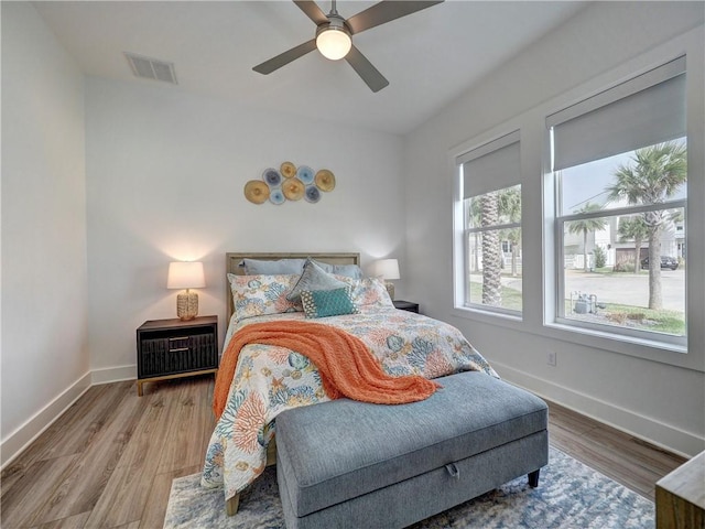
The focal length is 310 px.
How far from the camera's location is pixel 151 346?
2723 mm

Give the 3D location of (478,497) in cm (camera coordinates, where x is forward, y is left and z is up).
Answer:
(151, -62, -115)

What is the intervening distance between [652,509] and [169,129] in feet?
14.8

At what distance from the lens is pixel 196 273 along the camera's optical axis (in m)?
2.97

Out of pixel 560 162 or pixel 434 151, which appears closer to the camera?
pixel 560 162

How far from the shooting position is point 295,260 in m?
3.42

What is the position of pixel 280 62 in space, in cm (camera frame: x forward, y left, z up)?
(217, 51, 143)

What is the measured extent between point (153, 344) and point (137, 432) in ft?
2.72

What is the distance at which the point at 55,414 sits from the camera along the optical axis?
90.2 inches

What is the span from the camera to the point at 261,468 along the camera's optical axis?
4.64ft

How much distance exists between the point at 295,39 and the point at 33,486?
3276 mm

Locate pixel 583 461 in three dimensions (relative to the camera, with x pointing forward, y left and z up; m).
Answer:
(1.75, -1.31, -1.12)

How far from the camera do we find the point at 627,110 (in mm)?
2062

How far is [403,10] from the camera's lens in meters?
1.76

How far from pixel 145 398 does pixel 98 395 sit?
477 millimetres

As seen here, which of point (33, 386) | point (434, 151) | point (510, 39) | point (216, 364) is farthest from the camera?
point (434, 151)

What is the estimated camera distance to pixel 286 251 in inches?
144

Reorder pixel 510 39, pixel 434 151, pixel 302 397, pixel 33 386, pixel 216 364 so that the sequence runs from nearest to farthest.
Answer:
pixel 302 397
pixel 33 386
pixel 510 39
pixel 216 364
pixel 434 151

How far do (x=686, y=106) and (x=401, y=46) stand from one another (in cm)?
191

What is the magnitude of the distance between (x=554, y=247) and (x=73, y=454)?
12.1ft

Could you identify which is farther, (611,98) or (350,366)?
(611,98)

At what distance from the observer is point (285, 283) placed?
292 centimetres

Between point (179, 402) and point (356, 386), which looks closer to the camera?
point (356, 386)
